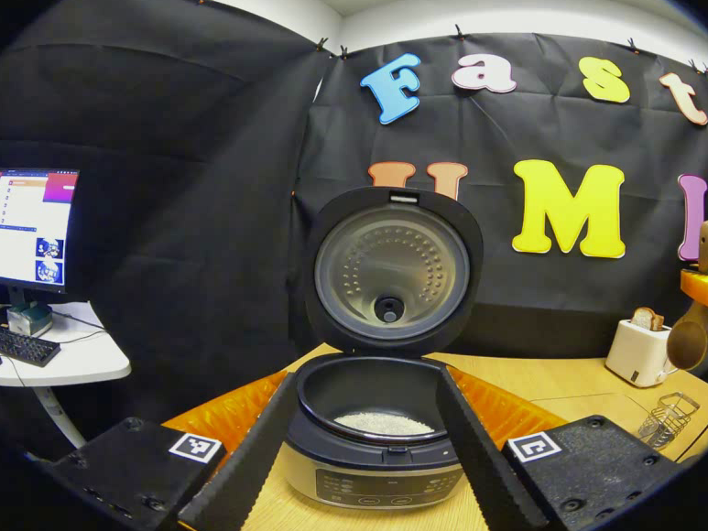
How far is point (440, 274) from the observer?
36.5 cm

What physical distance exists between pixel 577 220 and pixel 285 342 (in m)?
1.104

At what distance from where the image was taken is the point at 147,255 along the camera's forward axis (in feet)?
2.370

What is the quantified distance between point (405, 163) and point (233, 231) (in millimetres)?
620

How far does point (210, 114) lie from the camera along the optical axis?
2.487 feet

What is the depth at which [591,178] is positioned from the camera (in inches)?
23.16

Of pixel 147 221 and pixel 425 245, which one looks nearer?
pixel 425 245

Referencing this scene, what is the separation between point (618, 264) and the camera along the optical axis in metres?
0.564

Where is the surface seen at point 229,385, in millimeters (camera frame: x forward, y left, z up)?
(931, 466, -507)

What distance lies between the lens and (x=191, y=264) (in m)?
0.827

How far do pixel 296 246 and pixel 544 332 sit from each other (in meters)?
0.890

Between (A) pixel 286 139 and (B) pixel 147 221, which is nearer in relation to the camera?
(B) pixel 147 221

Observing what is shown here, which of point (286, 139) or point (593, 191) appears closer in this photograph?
point (593, 191)

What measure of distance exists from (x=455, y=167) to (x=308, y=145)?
0.574 meters

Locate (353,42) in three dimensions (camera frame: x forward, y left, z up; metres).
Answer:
(1.177, 0.032, 1.405)

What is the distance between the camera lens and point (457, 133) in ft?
2.603

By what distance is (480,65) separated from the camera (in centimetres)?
73.6

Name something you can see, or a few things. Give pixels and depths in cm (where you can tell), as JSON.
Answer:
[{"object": "white toaster", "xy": [637, 351]}, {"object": "monitor", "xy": [14, 227]}, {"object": "rice cooker", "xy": [375, 470], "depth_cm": 17.4}, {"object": "wire chopstick holder", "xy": [667, 419]}, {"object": "orange ridged mat", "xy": [229, 406]}, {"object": "wooden spoon", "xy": [691, 332]}]
